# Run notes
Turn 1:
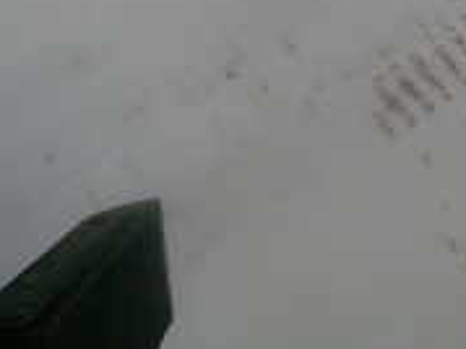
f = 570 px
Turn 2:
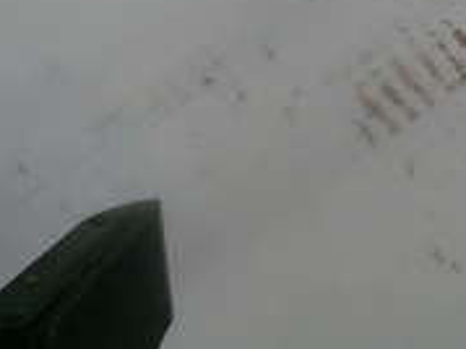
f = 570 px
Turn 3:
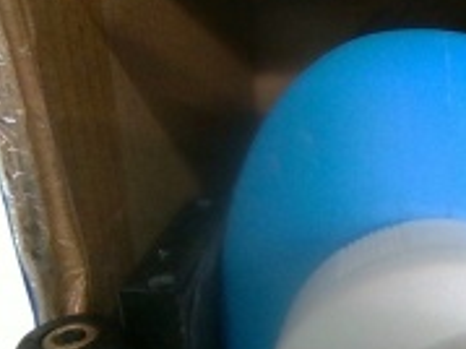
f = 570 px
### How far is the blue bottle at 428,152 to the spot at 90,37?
6cm

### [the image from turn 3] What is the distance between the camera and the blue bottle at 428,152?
7cm

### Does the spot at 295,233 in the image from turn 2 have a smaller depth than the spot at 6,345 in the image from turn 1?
no

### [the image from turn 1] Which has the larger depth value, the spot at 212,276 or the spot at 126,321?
the spot at 212,276

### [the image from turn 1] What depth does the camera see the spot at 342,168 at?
27cm

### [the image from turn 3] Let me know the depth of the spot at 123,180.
8cm

